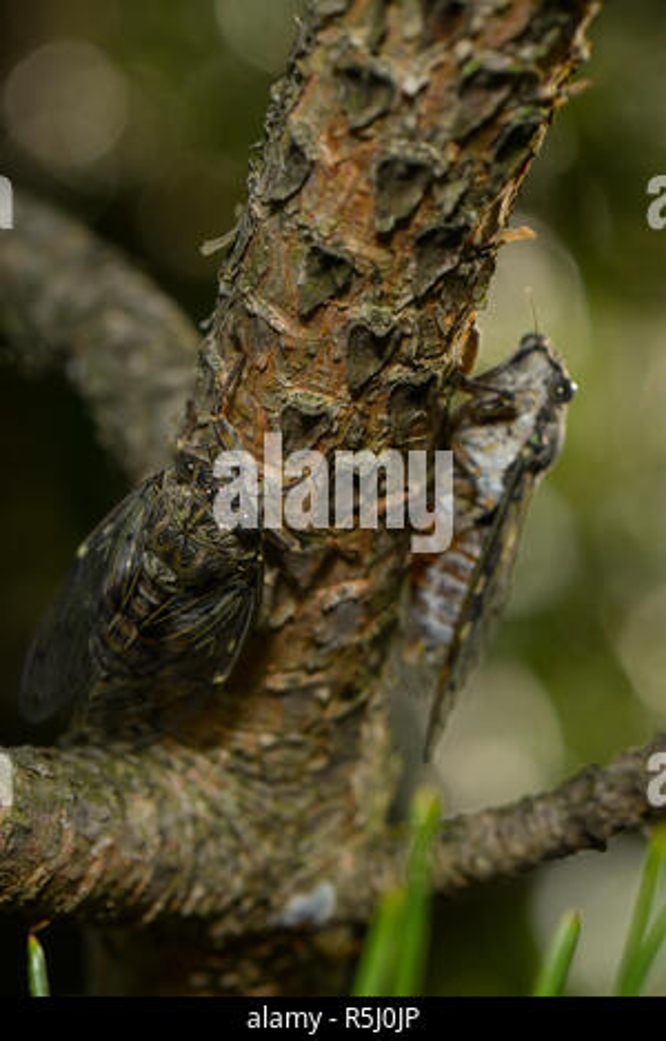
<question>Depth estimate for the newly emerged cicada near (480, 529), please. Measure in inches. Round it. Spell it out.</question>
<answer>five inches</answer>
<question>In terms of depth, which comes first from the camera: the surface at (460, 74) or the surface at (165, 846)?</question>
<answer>the surface at (460, 74)</answer>
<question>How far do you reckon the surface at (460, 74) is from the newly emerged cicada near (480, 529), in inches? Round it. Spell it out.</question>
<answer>two inches</answer>
